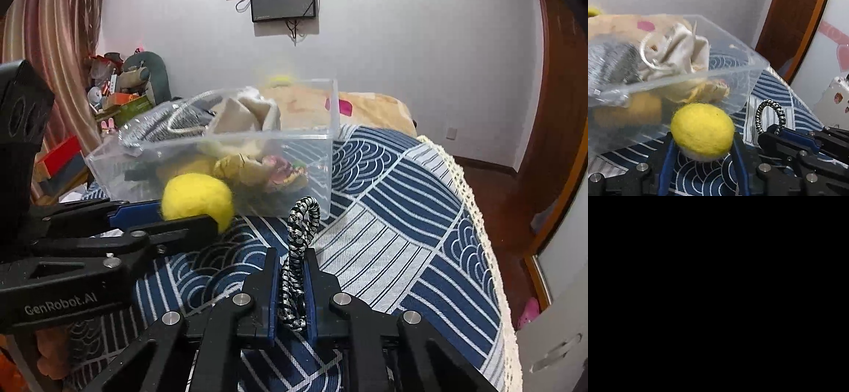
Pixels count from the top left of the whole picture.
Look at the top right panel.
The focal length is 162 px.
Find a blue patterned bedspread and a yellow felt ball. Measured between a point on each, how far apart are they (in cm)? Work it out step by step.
Blue patterned bedspread: pixel (699, 192), depth ≈ 11.8 cm
Yellow felt ball: pixel (702, 130), depth ≈ 9.7 cm
Offset in the image plane ≈ 6.0 cm
Depth offset = 11.8 - 9.7 = 2.1 cm
Distance = √(offset in the image plane² + depth offset²) = √(6.0² + 2.1²) = 6.4 cm
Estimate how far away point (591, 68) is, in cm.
8.7
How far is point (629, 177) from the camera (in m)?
0.063
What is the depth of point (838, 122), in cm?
59.3
